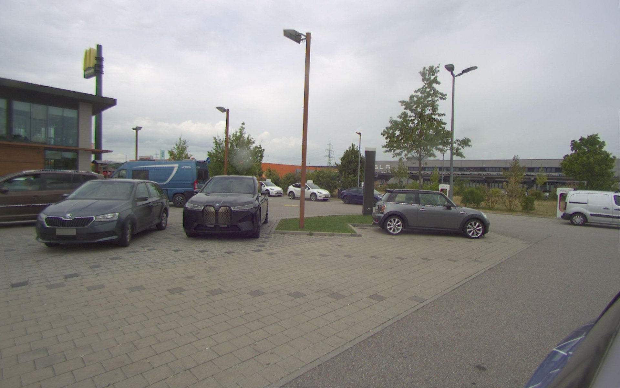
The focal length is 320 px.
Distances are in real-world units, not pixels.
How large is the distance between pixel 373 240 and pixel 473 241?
9.92 feet

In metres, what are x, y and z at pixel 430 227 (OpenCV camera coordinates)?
(3.91, 1.13, 10.04)

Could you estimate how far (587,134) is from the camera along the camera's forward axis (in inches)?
910

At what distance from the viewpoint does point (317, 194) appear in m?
29.2

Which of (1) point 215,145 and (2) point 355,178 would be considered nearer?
(1) point 215,145

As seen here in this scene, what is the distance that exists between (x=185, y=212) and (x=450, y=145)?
10.5 m

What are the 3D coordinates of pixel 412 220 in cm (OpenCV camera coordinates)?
(334, 92, 1005)

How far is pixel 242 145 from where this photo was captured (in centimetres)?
2121

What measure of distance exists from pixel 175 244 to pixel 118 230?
1196mm

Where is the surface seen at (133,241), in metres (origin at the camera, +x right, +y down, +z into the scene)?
(-4.08, 1.16, 7.59)

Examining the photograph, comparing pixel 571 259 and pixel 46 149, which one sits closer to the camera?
pixel 571 259

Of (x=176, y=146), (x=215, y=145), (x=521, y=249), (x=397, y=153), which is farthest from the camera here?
(x=176, y=146)

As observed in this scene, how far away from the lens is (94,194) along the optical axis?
841cm

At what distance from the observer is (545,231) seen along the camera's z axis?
38.6 ft

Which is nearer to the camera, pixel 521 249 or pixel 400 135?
pixel 521 249

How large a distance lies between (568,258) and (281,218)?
8.60m

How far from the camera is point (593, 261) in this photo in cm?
682

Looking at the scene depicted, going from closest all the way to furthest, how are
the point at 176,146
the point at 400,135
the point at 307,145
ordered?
the point at 307,145
the point at 400,135
the point at 176,146

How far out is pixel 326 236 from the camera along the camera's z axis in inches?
359

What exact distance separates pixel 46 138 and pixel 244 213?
111 ft

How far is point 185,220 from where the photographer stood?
8.16 metres

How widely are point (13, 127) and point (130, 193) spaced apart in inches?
1266

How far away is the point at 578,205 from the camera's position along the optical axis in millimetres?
16239
